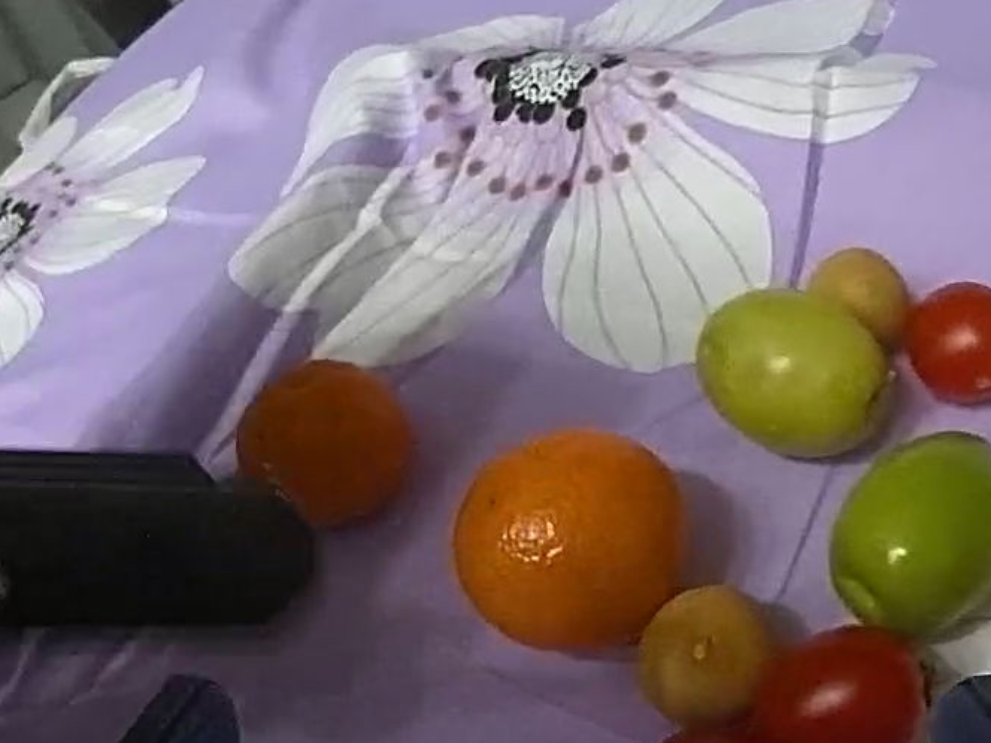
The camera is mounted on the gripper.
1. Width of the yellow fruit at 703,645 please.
1.0 inches.
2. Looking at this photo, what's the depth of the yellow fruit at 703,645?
6.3 inches.
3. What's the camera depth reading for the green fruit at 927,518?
6.3 inches.
